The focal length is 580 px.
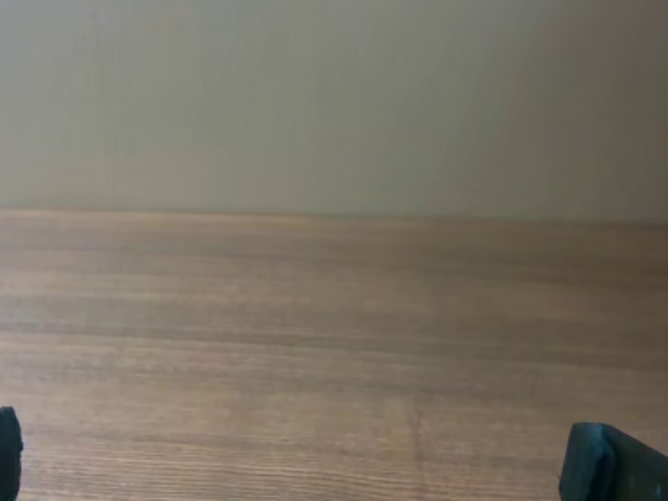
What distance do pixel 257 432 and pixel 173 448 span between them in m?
0.050

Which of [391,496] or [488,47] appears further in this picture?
[488,47]

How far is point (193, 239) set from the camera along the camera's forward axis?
57.3 cm

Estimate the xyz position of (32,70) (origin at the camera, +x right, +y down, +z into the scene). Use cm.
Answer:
(-30.5, -18.2, 56.1)

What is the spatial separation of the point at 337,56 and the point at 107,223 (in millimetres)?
295

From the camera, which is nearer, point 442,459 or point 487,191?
point 442,459

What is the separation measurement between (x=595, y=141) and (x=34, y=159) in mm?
594

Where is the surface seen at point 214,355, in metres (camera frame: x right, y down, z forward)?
(-0.086, 0.075, 0.411)

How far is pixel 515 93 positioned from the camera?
583mm

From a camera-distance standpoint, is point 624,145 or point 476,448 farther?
point 624,145

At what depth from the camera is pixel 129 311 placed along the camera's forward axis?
45.8cm

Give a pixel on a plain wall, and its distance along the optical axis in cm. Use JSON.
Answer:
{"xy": [307, 65], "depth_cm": 56.6}

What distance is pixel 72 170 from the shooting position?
0.611m

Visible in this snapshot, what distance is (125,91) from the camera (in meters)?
0.574

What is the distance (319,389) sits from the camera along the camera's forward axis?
385 mm

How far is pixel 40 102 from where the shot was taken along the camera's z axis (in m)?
0.577

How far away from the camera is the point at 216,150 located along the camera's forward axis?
60.5 cm

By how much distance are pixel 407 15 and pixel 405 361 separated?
1.079ft
